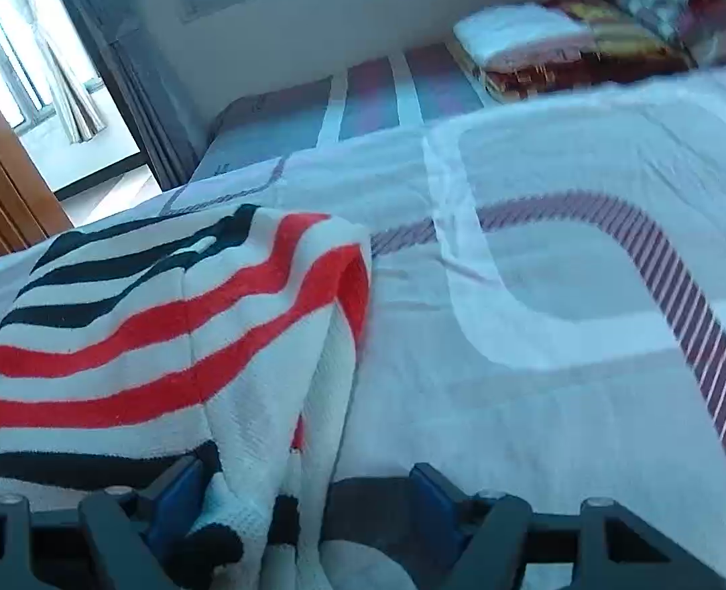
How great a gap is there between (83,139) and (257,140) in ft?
8.433

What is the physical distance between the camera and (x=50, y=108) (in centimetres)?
297.5

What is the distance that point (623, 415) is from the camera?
0.158 metres

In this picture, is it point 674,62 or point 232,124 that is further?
point 232,124

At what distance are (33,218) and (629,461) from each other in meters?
2.454

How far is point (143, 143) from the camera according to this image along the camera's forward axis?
1.678 metres

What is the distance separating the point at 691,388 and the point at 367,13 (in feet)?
5.699

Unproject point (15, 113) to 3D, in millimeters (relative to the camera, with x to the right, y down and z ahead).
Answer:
(-2530, -1468, 2889)

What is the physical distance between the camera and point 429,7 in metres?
1.536

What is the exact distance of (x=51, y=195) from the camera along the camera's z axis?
6.791 feet

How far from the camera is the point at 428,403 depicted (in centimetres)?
18.6

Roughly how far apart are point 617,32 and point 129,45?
1502 millimetres

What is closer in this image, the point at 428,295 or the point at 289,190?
the point at 428,295

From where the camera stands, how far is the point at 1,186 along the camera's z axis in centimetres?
177.2

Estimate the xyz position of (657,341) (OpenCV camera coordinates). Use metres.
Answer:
(0.120, 0.015, 0.175)

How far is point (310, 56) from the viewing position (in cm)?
164.1

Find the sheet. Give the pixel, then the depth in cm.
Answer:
[592,316], 19.5 cm

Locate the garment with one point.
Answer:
[163,329]
